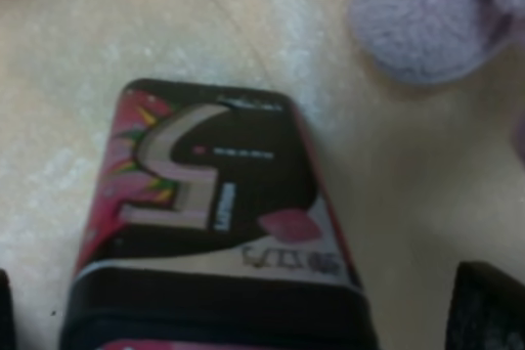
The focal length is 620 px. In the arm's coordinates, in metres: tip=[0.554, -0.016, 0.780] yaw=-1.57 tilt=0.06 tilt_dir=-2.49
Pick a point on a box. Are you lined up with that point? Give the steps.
Box: at (216, 245)
Spot straight below the gripper: (211, 197)
Gap right in the picture ≈ -0.004 m
Gap up in the picture ≈ 0.028 m, ignoring height (the point only appears below the landing spot because of the viewpoint)
Picture right, in the arm's axes = (cos(yaw), sin(yaw)) = (cos(-1.57), sin(-1.57)) = (0.001, -1.000)
Picture up, in the arm's axes = (-sin(yaw), cos(yaw)) = (1.000, 0.001)
Move = gap right × picture right + gap up × picture up = -0.004 × (0.001, -1.000) + 0.028 × (1.000, 0.001) = (0.028, 0.004) m
Target = tip + move = (0.554, -0.016) + (0.028, 0.004) = (0.582, -0.012) m
Distance to move = √(0.028² + 0.004²) = 0.028 m
Lined up (within 0.02 m)? 0.028 ≥ 0.02, so no
